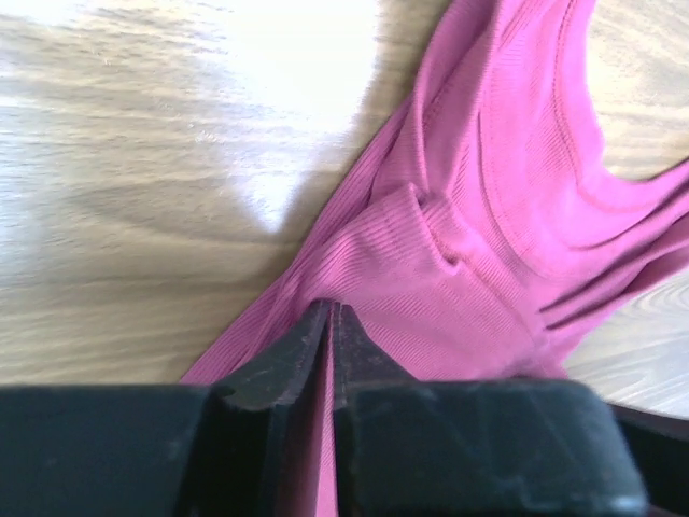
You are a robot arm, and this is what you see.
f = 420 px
How far into the scene is the point at column 612, row 123, counting from the camera? Write numbers in words. Two hundred five millimetres
Work out which of the point at column 251, row 28 and the cloth located at column 452, row 270 is closer to the camera. The point at column 251, row 28
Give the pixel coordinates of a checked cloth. Not visible
Please compute the straight-line distance between the point at column 659, row 124 and the point at column 94, row 54. Write numbers in words. Two hundred sixty millimetres
